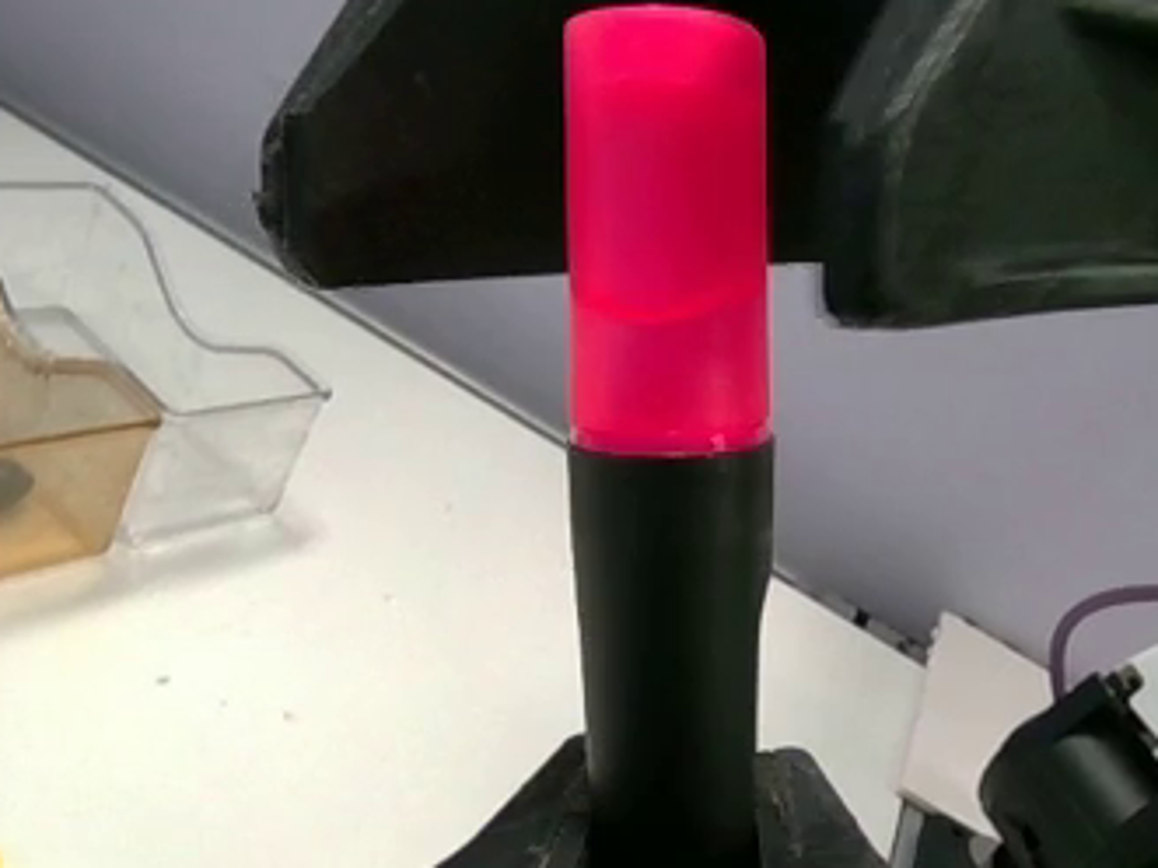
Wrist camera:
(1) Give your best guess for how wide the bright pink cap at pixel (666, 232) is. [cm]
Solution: 1.5 centimetres
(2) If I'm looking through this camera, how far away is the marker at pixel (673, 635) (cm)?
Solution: 11.3 centimetres
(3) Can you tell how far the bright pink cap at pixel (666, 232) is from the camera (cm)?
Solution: 10.2 centimetres
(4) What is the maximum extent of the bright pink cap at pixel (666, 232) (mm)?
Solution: 33 millimetres
